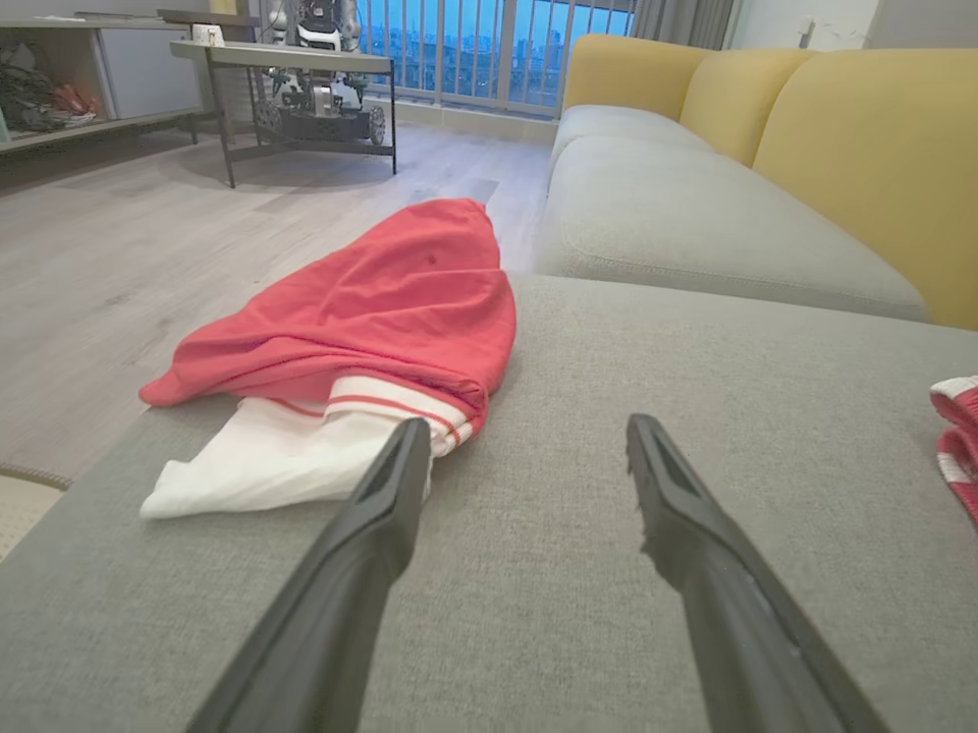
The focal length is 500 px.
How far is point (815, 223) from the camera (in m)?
0.879
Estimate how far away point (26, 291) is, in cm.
112.2
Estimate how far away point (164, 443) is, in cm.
27.2
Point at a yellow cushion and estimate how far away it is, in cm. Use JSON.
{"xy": [740, 77], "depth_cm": 167.2}
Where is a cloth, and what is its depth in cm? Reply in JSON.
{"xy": [364, 347], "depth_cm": 27.9}
